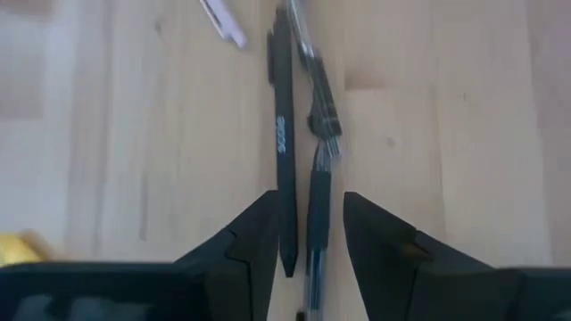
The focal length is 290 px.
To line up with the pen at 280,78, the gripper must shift left.
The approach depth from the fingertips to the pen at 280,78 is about 65 millimeters.
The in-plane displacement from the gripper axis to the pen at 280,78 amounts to 12 millimeters left and 42 millimeters up.
